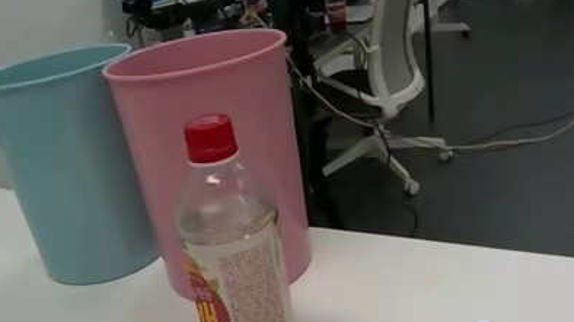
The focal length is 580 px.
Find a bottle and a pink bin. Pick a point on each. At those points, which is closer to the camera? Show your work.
Bottle: at (238, 274), depth ≈ 36.1 cm
Pink bin: at (251, 108), depth ≈ 45.8 cm
Comparison: 36.1 < 45.8
Closer: bottle
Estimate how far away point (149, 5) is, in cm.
120.9
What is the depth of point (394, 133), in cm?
305.5
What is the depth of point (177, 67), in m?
0.578
